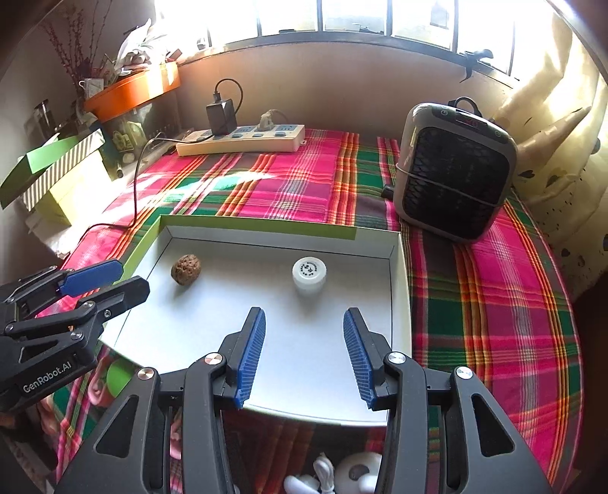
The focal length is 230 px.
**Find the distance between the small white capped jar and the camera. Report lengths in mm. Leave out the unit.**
180

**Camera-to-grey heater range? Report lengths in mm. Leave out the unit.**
170

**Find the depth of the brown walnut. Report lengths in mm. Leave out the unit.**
185

